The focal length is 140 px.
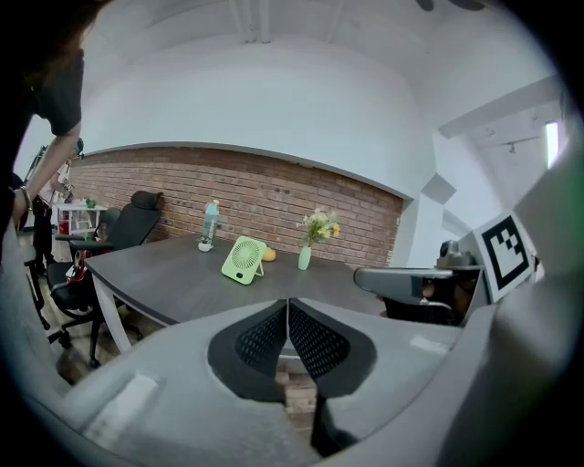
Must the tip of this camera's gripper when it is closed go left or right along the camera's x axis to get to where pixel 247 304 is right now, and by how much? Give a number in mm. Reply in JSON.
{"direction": "left", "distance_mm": 125}

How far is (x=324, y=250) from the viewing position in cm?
106.8

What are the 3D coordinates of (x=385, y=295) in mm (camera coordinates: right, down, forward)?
(90, 61, 108)

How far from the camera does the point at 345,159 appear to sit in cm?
88.0

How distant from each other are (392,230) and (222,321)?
1.430 meters

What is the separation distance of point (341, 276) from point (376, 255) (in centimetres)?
62.3

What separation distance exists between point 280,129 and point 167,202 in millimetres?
1091

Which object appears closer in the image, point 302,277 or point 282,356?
point 282,356

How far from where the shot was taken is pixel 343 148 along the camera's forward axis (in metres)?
0.873

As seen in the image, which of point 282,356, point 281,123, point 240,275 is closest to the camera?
point 282,356

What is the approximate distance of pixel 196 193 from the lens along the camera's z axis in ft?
3.133

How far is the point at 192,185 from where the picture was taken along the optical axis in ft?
3.101

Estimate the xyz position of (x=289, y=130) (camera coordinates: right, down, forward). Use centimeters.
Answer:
(-0.2, -70.0, 83.8)

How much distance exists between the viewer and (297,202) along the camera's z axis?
1020mm

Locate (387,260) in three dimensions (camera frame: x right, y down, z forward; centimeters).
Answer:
(91.2, 27.4, 112.3)

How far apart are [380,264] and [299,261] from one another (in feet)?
2.916

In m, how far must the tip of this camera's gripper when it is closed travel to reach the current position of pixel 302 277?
0.535

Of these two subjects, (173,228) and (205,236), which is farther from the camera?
(173,228)

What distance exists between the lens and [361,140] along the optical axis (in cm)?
87.5

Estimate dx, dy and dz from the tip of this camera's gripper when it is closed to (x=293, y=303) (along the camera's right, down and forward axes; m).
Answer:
(-0.005, 0.001, -0.012)

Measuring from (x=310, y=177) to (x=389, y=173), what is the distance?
2.091ft

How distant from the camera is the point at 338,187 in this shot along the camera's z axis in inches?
40.59

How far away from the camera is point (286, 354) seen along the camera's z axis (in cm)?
23.6

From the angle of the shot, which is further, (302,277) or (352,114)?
(352,114)

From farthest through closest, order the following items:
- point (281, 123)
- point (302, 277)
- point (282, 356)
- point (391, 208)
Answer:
point (391, 208)
point (281, 123)
point (302, 277)
point (282, 356)

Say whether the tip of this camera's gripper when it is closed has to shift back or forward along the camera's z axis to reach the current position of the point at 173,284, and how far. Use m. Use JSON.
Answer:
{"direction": "forward", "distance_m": 0.215}

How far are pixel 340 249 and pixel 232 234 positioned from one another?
86.4 centimetres
